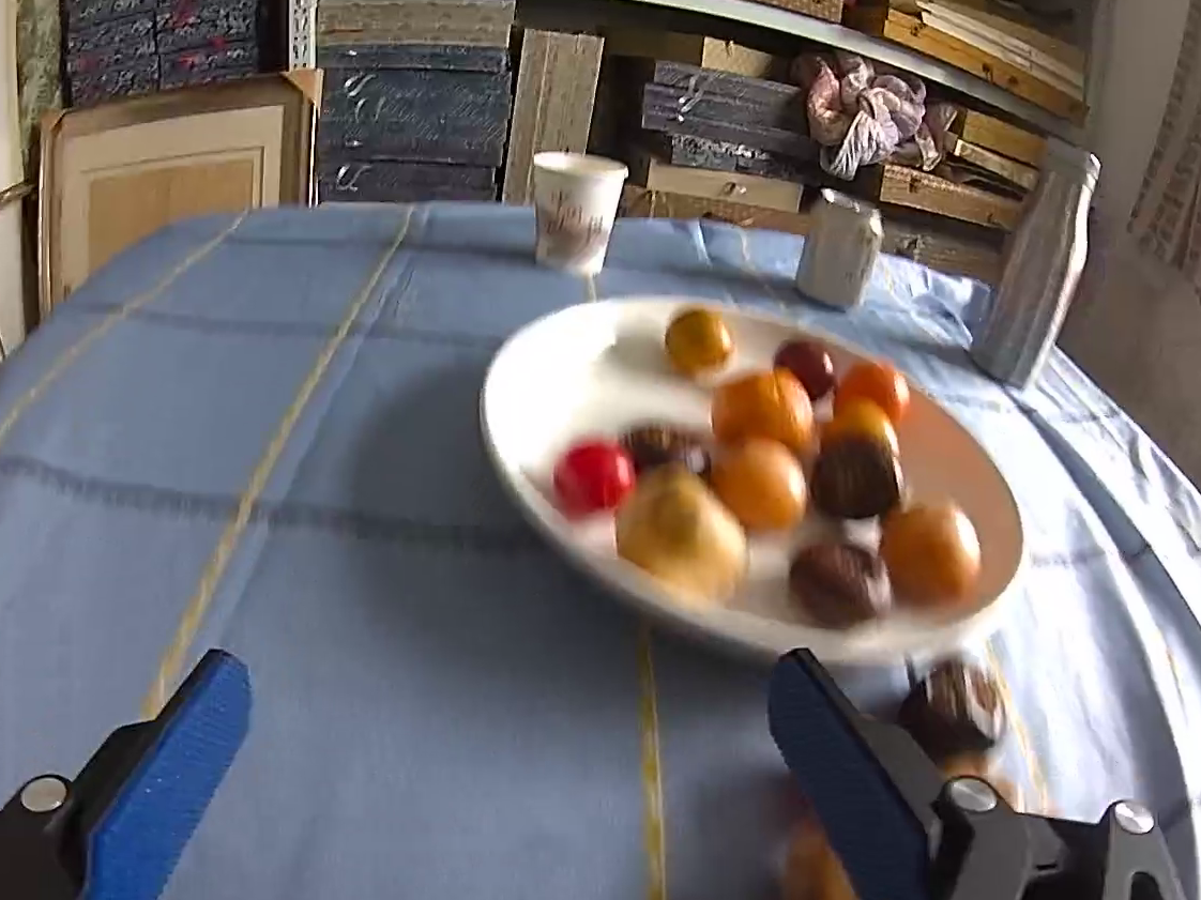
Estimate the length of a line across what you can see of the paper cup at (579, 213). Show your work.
Actual size ≈ 6.4 cm
Edge pixels: (530, 201), (614, 222)
Size in the image = √((614 - 530)² + (222 - 201)²) = 87 px
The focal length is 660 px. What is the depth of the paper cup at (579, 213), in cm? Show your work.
Distance = focal length × actual size / size in the image = 660 × 6.4 / 87 = 48.6 cm
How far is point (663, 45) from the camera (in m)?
1.124
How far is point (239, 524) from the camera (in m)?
0.250
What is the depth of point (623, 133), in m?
1.269
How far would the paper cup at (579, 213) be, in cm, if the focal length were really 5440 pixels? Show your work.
Distance = focal length × actual size / size in the image = 5440 × 6.4 / 87 = 400.2 cm
